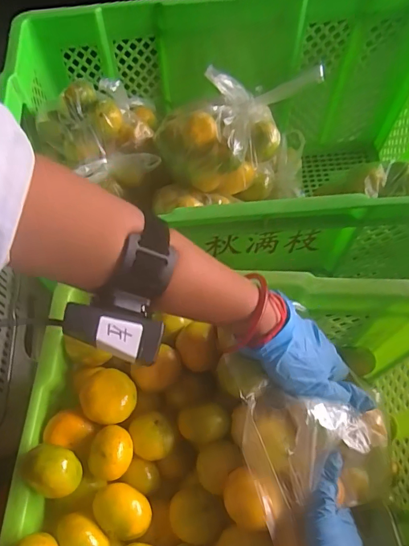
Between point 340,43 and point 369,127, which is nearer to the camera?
point 340,43

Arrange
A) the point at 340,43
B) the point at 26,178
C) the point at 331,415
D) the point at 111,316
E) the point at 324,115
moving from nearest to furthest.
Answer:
the point at 26,178, the point at 111,316, the point at 331,415, the point at 340,43, the point at 324,115

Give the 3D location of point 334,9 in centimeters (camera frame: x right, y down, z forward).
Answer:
(18.3, -36.6, 68.4)

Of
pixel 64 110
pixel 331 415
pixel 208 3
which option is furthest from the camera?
pixel 208 3

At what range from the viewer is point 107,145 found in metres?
0.63

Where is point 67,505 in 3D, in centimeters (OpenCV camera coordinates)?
(-12.6, 21.4, 32.4)

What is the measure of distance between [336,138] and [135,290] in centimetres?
73.1

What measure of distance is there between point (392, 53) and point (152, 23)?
15.25 inches

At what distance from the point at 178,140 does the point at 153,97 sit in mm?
246

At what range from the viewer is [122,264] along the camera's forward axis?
266mm

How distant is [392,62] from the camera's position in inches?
30.00

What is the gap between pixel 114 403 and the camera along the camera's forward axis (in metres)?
0.35

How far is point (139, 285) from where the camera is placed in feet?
0.89

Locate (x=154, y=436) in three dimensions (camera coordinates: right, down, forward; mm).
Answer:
(-47, 154, 342)

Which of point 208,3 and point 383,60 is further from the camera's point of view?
point 383,60

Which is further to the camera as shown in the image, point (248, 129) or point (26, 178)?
point (248, 129)

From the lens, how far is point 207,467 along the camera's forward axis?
0.34 m

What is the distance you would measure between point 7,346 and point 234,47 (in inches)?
23.25

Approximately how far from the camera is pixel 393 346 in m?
0.49

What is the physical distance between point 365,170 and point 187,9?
36.2 centimetres

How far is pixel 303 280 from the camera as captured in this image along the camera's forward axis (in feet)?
1.36

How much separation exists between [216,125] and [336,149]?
0.41 m

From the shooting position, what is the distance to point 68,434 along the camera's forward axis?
1.107 ft
